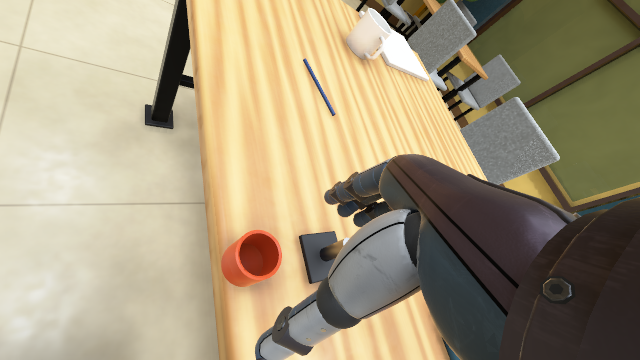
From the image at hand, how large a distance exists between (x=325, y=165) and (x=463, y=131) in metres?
1.724

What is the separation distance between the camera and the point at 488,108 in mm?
3647

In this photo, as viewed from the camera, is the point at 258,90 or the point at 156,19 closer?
the point at 258,90

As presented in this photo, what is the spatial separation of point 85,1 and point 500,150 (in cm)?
231.4

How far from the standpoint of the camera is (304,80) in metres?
0.505

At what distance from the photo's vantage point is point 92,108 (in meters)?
0.938

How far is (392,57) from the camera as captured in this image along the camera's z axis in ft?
2.837

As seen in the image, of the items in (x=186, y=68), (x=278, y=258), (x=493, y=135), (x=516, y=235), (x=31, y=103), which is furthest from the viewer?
(x=493, y=135)

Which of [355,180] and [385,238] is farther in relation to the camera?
[355,180]

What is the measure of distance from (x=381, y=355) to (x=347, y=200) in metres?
0.272

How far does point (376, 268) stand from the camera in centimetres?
7.5

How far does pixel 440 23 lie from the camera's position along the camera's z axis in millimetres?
2186

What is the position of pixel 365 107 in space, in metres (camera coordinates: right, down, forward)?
(0.110, -0.175, 0.613)

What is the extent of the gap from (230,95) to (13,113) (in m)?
0.939

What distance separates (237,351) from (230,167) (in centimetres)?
19.5

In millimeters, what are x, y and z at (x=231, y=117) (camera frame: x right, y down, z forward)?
(-123, -87, 352)

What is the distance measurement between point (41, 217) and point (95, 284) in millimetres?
246

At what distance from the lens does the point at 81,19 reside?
42.02 inches

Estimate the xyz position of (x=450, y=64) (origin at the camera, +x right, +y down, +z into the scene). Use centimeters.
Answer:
(127.0, -112.4, 247.0)

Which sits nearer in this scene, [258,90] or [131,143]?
[258,90]

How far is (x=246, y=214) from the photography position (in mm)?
300

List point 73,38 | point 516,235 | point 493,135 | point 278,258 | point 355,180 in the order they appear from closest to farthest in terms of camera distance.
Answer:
point 516,235 → point 355,180 → point 278,258 → point 73,38 → point 493,135

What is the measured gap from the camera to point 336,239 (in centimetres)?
35.6
